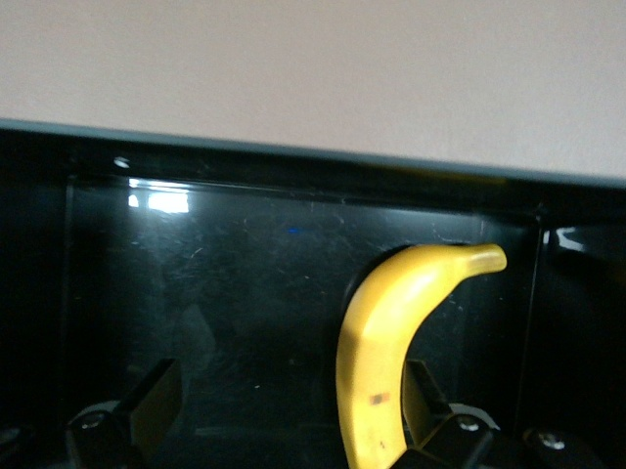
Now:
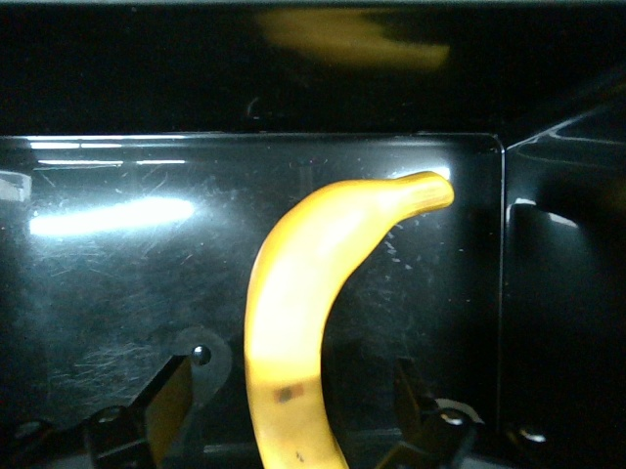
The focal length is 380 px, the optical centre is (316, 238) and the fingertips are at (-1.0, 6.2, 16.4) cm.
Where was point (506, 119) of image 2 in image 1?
[548, 212]
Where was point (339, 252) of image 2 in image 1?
[424, 300]
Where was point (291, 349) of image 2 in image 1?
[384, 367]
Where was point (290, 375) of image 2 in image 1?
[381, 386]
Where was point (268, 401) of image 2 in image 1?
[364, 403]
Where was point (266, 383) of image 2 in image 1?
[364, 391]
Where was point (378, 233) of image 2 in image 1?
[450, 286]
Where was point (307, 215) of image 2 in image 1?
[403, 271]
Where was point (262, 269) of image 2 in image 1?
[365, 307]
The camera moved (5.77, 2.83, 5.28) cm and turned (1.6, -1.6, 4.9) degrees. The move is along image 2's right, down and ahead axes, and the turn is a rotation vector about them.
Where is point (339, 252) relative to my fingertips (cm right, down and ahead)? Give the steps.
Same point in image 1: (424, 300)
Lens distortion: small
With the camera's turn undone = (424, 300) rotated by (-1.6, 1.6, -4.9) degrees = (442, 301)
Disparity in x = 442 - 339 = 103 px
Pixels from centre = 442 - 316 = 126 px
Depth = (focal length * move right - pixels from centre * move ahead) / disparity = (380 * 5.77 - 126 * 5.28) / 103 = (2192.6 - 665.28) / 103 = 1527.32 / 103 = 14.8 cm
Right of the camera = (x - centre x) * depth / focal length = (339 - 316) * 14.8 / 380 = 0.9 cm
Down from the camera = (y - centre y) * depth / focal length = (252 - 238) * 14.8 / 380 = 0.5 cm
Offset = (right, down, depth) - fingertips = (0.9, 0.5, 14.8) - (-1.0, 6.2, 16.4) = (1.9, -5.7, -1.6) cm
Between the fingers? no
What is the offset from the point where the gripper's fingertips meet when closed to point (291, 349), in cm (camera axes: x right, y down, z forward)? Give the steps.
Same point in image 1: (384, 367)
Lens distortion: small
With the camera's turn undone = (384, 367) rotated by (-1.6, 1.6, -4.9) degrees = (407, 373)
Disparity in x = 407 - 291 = 116 px
Pixels from centre = 407 - 316 = 91 px
Depth = (focal length * move right - pixels from centre * move ahead) / disparity = (380 * 5.77 - 91 * 5.28) / 116 = (2192.6 - 480.48) / 116 = 1712.12 / 116 = 14.8 cm
Right of the camera = (x - centre x) * depth / focal length = (291 - 316) * 14.8 / 380 = -1.0 cm
Down from the camera = (y - centre y) * depth / focal length = (349 - 238) * 14.8 / 380 = 4.3 cm
Offset = (right, down, depth) - fingertips = (-1.0, 4.3, 14.8) - (-1.0, 6.2, 16.4) = (0.0, -1.9, -1.6) cm
Between the fingers? no
